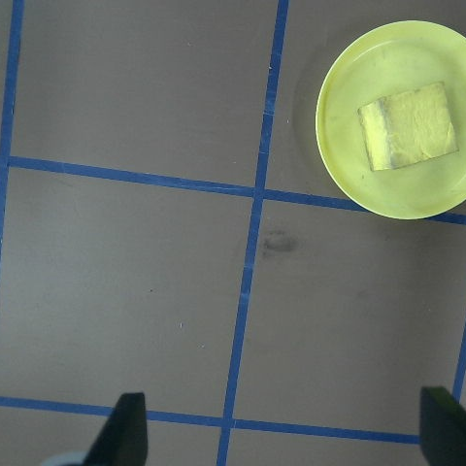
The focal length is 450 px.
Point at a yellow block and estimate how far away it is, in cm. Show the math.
Pixel: (409, 130)
Endpoints: (365, 139), (449, 116)
Span in the image = √((449 − 365)² + (139 − 116)²) = 87 px
Real span ≈ 7.3 cm
Depth = focal length × real span ÷ span in the image = 450 × 7.3 ÷ 87 = 37.8 cm
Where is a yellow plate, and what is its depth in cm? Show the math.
Pixel: (404, 55)
Endpoints: (410, 20), (410, 217)
Span in the image = 217 − 20 = 197 px
Real span ≈ 18.3 cm
Depth = focal length × real span ÷ span in the image = 450 × 18.3 ÷ 197 = 41.8 cm
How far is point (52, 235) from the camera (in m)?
0.431
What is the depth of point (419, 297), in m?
0.461
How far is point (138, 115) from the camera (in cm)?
42.4
